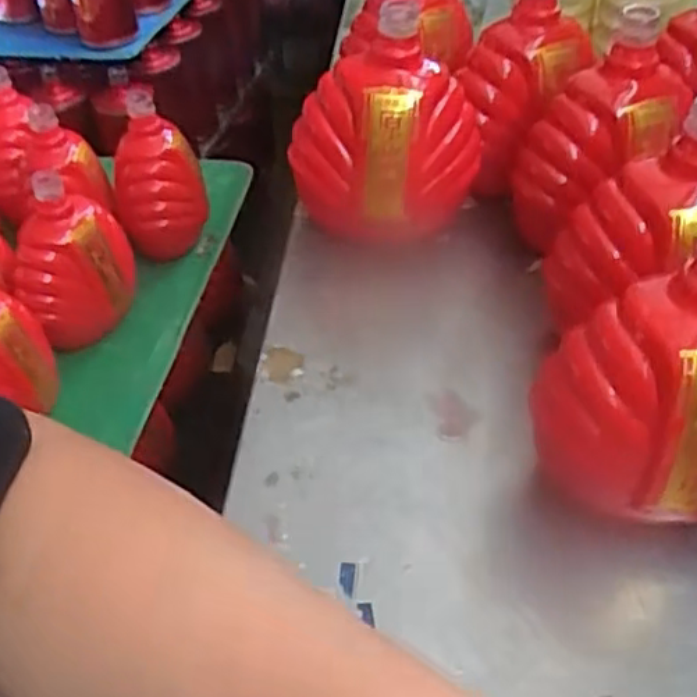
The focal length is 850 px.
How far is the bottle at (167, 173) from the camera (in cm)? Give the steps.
Edge pixels: (139, 85), (171, 260)
Physical size ≈ 18.9 cm
Apparent size = √((171 - 139)² + (260 - 85)²) = 178 px
Distance = focal length · physical size / apparent size = 850 · 18.9 / 178 = 90.3 cm
